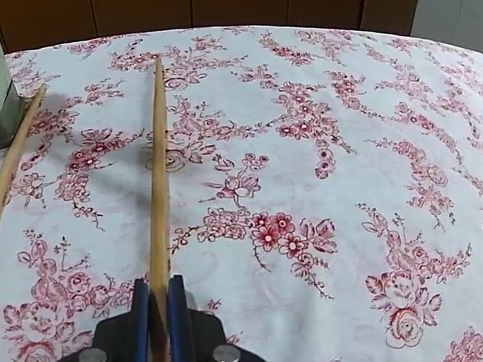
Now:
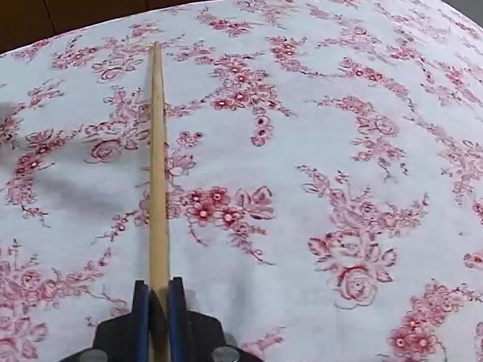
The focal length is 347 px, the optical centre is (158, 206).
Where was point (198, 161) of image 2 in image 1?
[263, 184]
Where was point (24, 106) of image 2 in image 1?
[80, 100]
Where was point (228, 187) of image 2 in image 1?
[292, 215]
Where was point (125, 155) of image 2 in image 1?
[189, 168]
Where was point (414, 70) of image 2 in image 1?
[462, 123]
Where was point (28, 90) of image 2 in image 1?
[85, 85]
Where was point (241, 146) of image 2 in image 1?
[305, 176]
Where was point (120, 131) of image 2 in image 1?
[183, 142]
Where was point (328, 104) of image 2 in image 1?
[385, 146]
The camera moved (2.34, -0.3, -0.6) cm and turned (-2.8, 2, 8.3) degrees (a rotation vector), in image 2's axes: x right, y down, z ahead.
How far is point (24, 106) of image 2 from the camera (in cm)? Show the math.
Same point in image 1: (80, 100)
Lens distortion: too large to triangulate
Depth ~ 22.7 cm
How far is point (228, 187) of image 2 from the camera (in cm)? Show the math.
Same point in image 1: (292, 215)
Lens distortion: too large to triangulate
Depth ~ 15.9 cm
